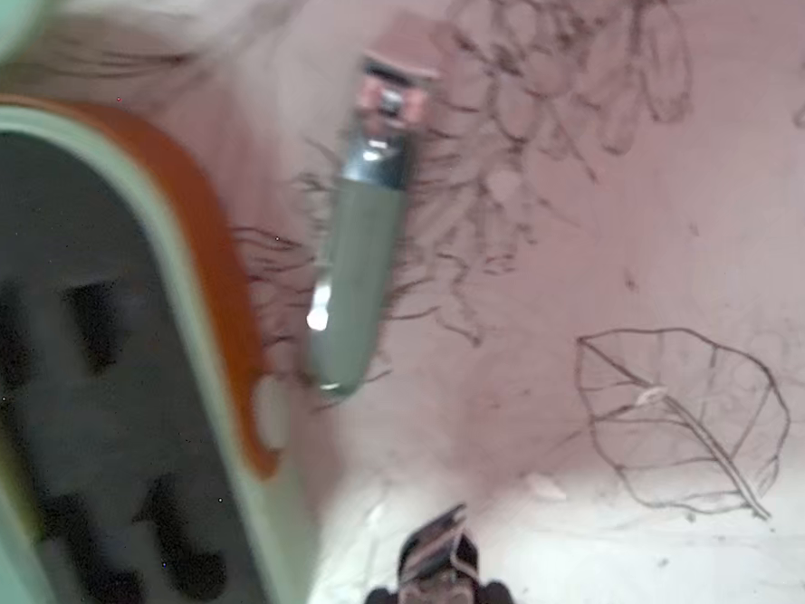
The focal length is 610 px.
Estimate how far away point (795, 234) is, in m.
0.10
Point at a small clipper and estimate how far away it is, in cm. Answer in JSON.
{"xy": [398, 73], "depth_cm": 9.2}
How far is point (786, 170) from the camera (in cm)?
10.3
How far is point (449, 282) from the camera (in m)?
0.11
